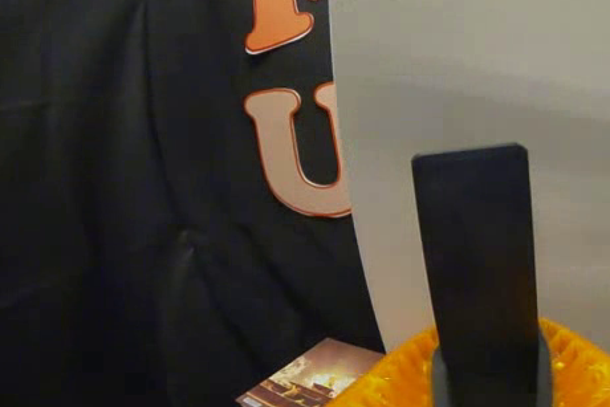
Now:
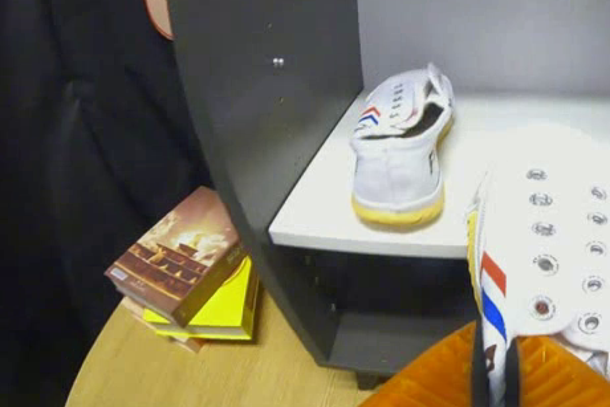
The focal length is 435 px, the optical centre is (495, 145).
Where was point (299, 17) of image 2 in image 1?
hidden
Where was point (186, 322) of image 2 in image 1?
out of view
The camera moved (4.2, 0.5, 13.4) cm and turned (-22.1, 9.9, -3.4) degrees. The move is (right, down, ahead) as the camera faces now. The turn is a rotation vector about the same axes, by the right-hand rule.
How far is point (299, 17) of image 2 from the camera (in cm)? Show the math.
Match in image 1: hidden, so can't triangulate
Estimated depth: about 33.4 cm
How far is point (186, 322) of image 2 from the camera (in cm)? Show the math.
Match in image 1: out of view, so can't triangulate
Estimated depth: about 42.0 cm
